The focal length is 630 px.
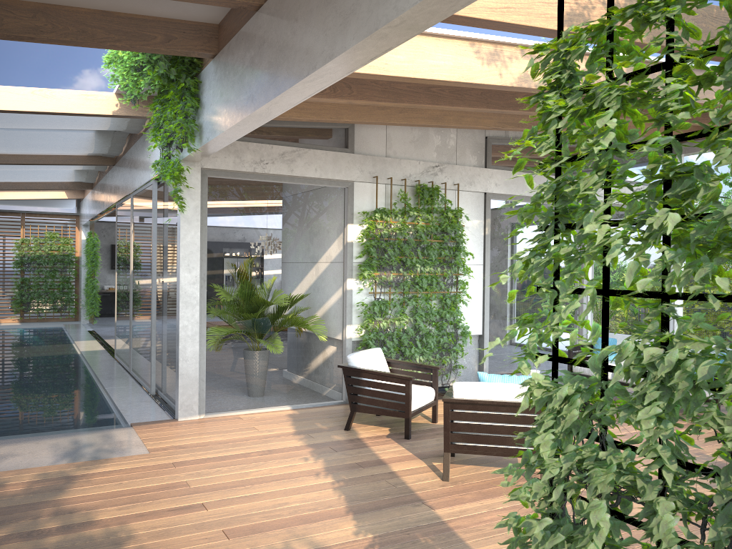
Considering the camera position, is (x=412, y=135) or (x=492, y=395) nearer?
(x=492, y=395)

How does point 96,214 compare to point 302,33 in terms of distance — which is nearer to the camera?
point 302,33

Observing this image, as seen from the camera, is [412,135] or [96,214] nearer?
[412,135]

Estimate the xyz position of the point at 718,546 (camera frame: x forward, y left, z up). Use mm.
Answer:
(1539, -855, -660)

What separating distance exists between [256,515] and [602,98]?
339 cm

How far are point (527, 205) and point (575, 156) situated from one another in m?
0.21

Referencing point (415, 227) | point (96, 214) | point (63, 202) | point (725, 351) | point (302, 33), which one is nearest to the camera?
point (725, 351)

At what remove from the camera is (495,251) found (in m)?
8.64

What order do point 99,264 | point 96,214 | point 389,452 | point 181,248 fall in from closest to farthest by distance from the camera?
point 389,452
point 181,248
point 96,214
point 99,264

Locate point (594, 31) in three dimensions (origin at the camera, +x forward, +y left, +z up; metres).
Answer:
(1.92, -0.69, 0.74)

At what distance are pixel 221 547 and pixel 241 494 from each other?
85 cm

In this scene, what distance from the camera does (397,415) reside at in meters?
6.04

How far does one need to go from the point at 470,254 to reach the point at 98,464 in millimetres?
5030

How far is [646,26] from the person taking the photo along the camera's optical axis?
175 cm

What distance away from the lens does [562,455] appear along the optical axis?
1.95 meters

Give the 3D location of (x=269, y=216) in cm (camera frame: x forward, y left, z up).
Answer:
(710, 108, 64)

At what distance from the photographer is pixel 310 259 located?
7.34 m

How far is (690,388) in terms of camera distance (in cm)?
157

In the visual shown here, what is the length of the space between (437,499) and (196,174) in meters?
4.11

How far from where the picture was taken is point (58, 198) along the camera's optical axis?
17.0 m

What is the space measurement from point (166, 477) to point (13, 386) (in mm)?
5223

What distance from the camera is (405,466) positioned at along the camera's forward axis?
17.0 ft

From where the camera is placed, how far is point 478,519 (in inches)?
161
